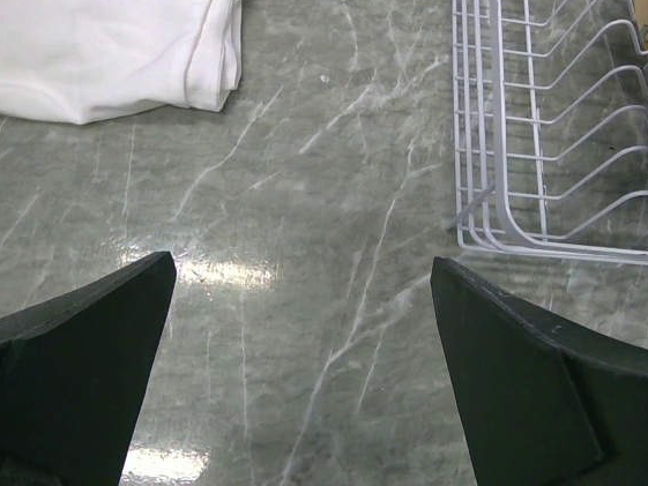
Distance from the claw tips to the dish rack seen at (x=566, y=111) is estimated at 32 centimetres.
